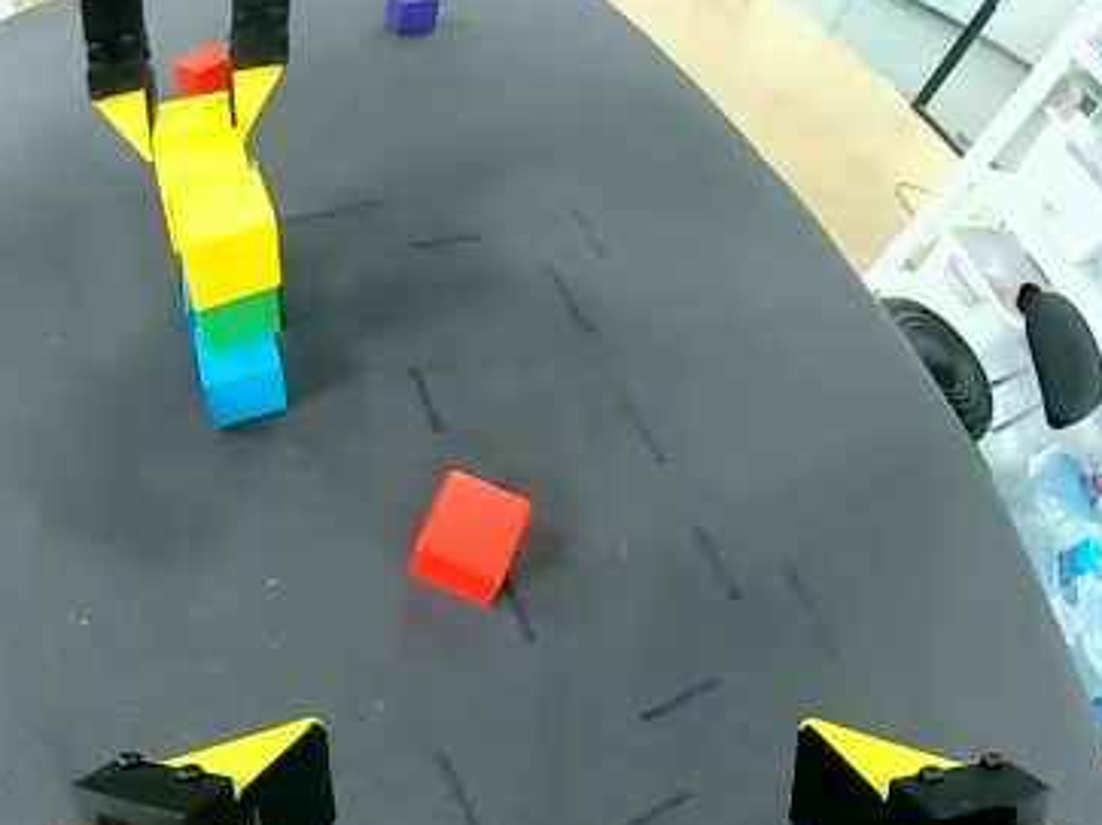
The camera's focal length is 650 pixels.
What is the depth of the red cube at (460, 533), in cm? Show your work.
Real span ≈ 3.0 cm
Edge pixels: (426, 519), (513, 556)
Span in pixels = sqrt((513 - 426)^2 + (556 - 519)^2) = 95 px
Distance = focal length * real span / span in pixels = 650 * 3.0 / 95 = 20.5 cm
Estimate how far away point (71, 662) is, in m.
0.168
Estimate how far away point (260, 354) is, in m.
0.203
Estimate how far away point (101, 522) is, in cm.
19.1
